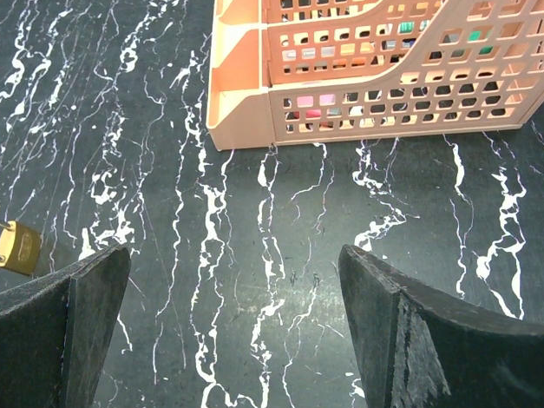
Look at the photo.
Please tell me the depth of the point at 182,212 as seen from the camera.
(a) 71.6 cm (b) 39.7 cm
b
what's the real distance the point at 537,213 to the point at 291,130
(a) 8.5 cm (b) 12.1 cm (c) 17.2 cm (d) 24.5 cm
d
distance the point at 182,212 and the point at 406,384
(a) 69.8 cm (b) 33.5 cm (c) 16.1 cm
b
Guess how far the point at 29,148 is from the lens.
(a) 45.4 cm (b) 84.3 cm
a
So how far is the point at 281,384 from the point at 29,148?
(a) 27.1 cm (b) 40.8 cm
b
